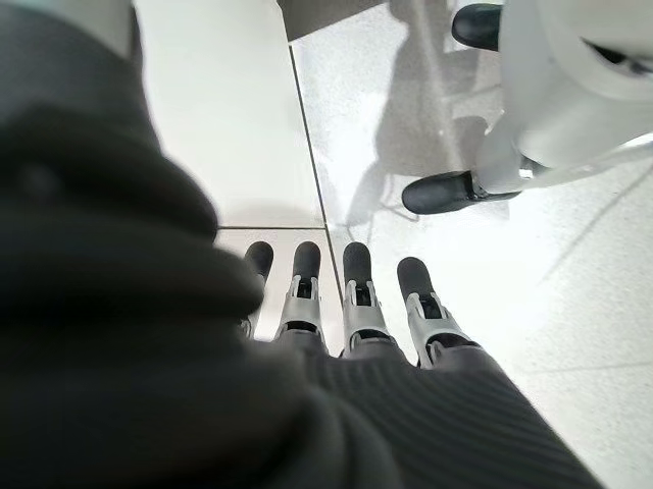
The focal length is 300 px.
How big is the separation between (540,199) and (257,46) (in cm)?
47.5

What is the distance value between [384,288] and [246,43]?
43.1 cm

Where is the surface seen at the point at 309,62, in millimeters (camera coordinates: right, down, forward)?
(15, -350, 573)

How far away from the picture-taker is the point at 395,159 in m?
0.534

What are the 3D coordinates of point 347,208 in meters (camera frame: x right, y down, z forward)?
(0.085, -0.072, 0.560)

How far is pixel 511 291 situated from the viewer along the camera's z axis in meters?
0.482

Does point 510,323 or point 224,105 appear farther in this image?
point 510,323

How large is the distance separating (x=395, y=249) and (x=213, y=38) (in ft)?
1.334

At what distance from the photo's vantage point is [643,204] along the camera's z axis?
0.424m

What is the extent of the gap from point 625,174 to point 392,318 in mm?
404

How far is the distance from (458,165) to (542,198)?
131 millimetres

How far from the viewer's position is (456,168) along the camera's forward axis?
504mm

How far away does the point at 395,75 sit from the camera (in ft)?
1.738

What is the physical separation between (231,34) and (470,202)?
409 mm

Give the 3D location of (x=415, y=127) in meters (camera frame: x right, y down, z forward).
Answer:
(0.196, -0.206, 0.522)

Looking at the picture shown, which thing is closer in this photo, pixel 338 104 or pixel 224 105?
pixel 224 105

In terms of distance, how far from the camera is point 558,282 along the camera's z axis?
0.461m

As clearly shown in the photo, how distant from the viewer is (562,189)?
458 millimetres

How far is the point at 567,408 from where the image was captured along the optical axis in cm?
45.8

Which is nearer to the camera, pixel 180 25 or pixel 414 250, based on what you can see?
pixel 180 25

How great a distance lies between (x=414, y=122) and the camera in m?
0.523
